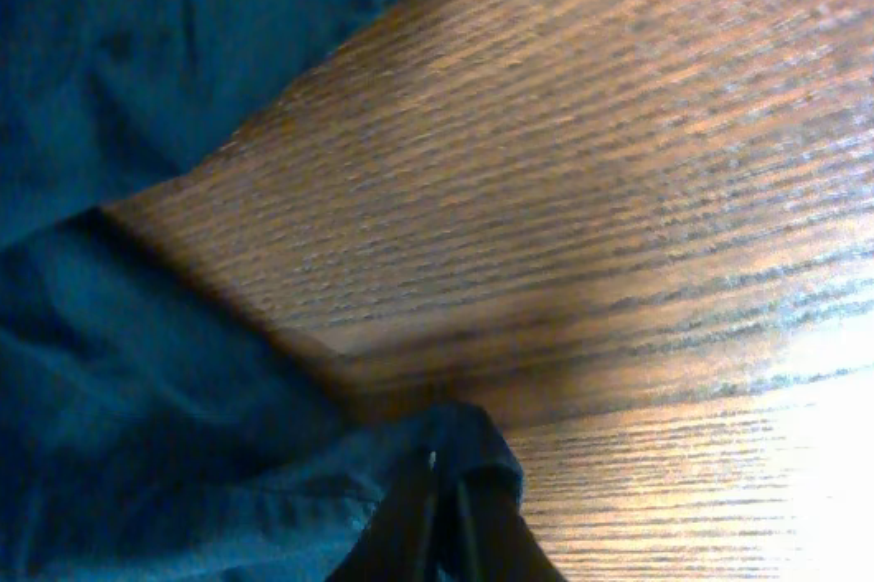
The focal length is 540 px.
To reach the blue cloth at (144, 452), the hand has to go left.
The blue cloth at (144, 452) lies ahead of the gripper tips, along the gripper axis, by 4.0 centimetres.
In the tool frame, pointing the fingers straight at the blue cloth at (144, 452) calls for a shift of 8.2 centimetres left and 3.1 centimetres down.
